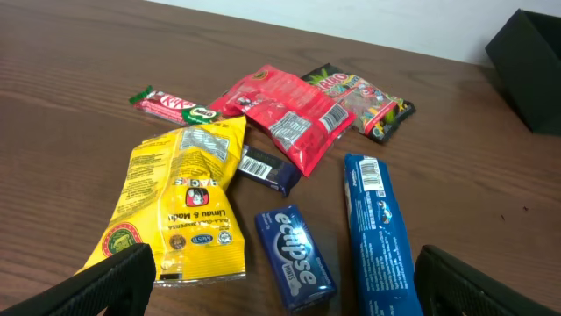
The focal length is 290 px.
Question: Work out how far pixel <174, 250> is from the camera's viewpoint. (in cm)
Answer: 19.3

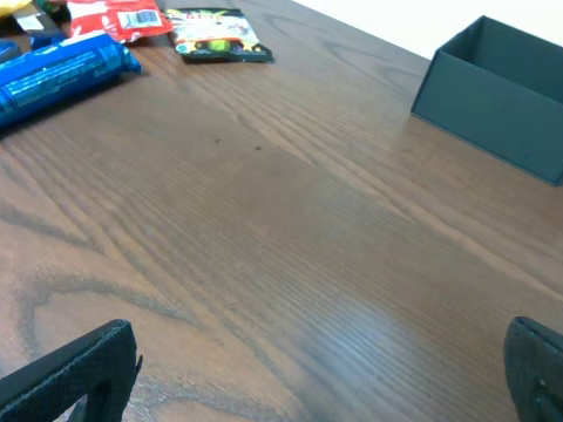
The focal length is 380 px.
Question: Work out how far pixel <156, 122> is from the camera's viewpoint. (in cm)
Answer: 36.6

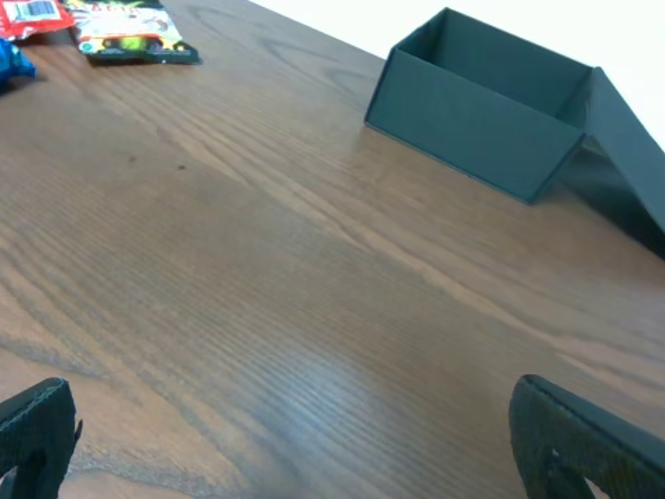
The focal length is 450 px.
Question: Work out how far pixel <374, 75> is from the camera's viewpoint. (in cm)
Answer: 55.6

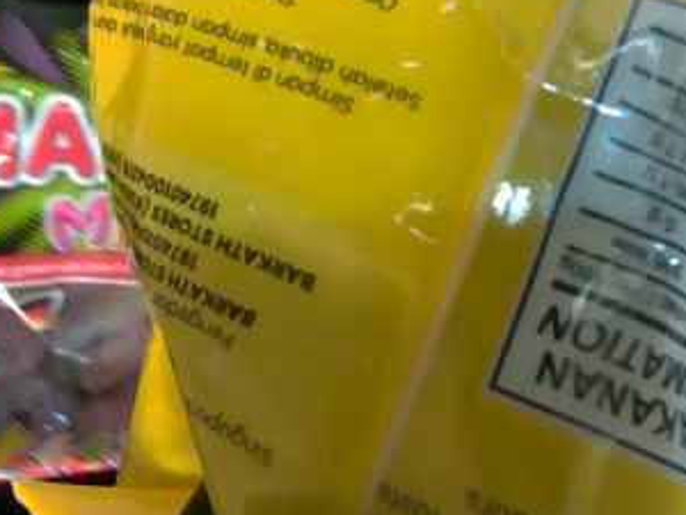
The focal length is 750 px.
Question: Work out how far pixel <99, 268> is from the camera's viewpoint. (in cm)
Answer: 20.1

